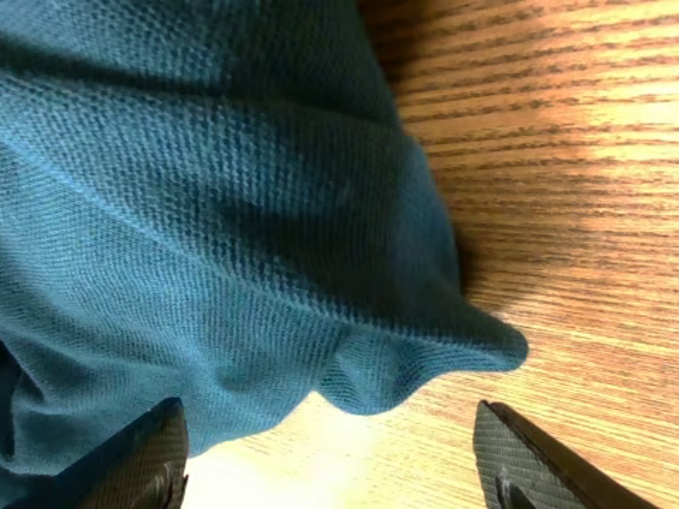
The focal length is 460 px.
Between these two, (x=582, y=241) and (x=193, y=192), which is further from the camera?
(x=582, y=241)

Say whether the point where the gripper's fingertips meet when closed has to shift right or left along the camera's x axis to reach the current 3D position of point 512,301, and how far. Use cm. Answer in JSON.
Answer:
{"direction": "right", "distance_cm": 3.9}

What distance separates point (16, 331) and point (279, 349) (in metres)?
0.060

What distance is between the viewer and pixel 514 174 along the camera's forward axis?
0.086 m

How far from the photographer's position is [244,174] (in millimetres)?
61

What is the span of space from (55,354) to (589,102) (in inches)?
4.66

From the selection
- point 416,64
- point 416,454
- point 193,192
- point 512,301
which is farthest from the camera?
point 416,454

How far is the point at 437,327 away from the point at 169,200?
47 mm

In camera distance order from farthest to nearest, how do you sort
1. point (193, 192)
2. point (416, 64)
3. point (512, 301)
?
point (512, 301), point (416, 64), point (193, 192)

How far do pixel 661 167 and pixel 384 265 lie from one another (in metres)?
0.048

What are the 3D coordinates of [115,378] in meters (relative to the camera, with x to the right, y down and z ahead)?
(-0.052, 0.029, 0.107)

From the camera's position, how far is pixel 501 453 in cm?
8.2

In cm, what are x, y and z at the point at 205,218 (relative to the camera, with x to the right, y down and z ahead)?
(-1.8, -0.5, 6.2)

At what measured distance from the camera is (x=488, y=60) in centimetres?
7.7

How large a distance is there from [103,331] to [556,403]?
0.108m

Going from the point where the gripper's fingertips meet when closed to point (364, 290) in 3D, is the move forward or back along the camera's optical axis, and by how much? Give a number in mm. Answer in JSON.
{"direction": "back", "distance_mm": 24}

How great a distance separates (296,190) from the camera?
6.3 centimetres

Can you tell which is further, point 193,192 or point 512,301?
point 512,301

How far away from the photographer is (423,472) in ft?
0.545

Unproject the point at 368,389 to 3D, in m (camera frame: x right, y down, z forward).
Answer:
(0.006, 0.030, 0.102)

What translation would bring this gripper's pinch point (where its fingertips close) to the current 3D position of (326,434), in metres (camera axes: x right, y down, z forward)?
(-0.005, 0.038, 0.089)

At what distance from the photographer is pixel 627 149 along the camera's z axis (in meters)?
0.075

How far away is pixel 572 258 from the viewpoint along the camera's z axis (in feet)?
0.297

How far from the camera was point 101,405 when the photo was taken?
11.2cm

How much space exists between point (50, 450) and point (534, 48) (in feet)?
0.471

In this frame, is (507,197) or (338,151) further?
(507,197)

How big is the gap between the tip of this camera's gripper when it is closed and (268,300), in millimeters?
34
